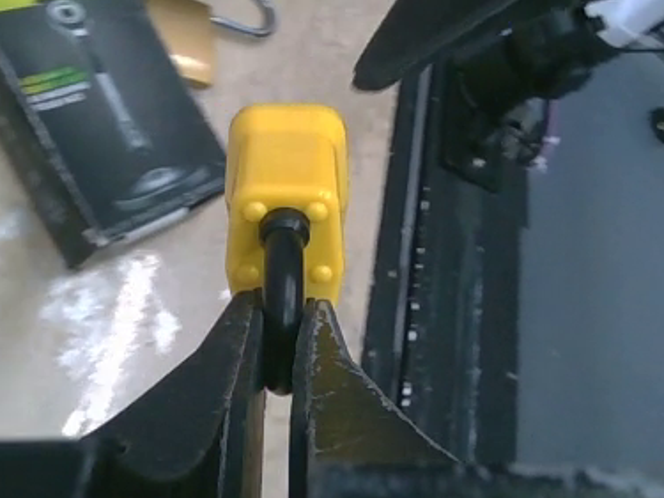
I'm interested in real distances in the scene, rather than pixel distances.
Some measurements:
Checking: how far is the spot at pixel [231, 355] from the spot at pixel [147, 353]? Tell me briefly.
About 30.0 centimeters apart.
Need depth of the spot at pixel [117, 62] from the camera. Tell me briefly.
It's about 37.5 centimeters away.
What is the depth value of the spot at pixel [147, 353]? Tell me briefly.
39.2 centimeters, roughly.
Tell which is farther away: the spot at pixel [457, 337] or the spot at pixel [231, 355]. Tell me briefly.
The more distant is the spot at pixel [457, 337].
